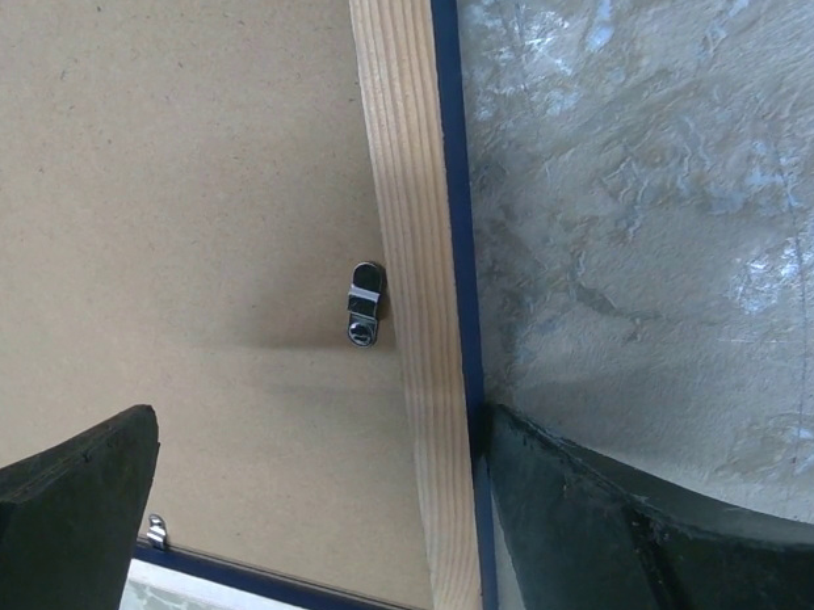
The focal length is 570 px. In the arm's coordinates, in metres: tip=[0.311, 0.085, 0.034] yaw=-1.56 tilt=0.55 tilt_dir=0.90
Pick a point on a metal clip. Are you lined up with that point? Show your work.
Metal clip: pixel (366, 284)
Going straight down, the gripper lands at: (349, 380)
Gap right in the picture ≈ 0.005 m
Gap up in the picture ≈ 0.033 m
Picture right, in the arm's axes = (cos(yaw), sin(yaw)) = (cos(-1.56), sin(-1.56)) = (0.011, -1.000)
Picture up, in the arm's axes = (-sin(yaw), cos(yaw)) = (1.000, 0.011)
Move = gap right × picture right + gap up × picture up = 0.005 × (0.011, -1.000) + 0.033 × (1.000, 0.011) = (0.033, -0.005) m
New position = tip + move = (0.311, 0.085) + (0.033, -0.005) = (0.344, 0.080) m
Length of the move = √(0.033² + (-0.005)²) = 0.033 m
Lined up (within 0.02 m)? 0.033 ≥ 0.02, so no
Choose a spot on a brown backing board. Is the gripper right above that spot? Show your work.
Brown backing board: pixel (70, 213)
Going straight down, the gripper lands at: (349, 380)
Gap right in the picture ≈ -0.098 m
Gap up in the picture ≈ 0.037 m
Picture right, in the arm's axes = (cos(yaw), sin(yaw)) = (cos(-1.56), sin(-1.56)) = (0.011, -1.000)
Picture up, in the arm's axes = (-sin(yaw), cos(yaw)) = (1.000, 0.011)
Move = gap right × picture right + gap up × picture up = -0.098 × (0.011, -1.000) + 0.037 × (1.000, 0.011) = (0.036, 0.098) m
New position = tip + move = (0.311, 0.085) + (0.036, 0.098) = (0.347, 0.183) m
Length of the move = √(0.036² + 0.098²) = 0.104 m
Lined up (within 0.02 m)? 0.104 ≥ 0.02, so no
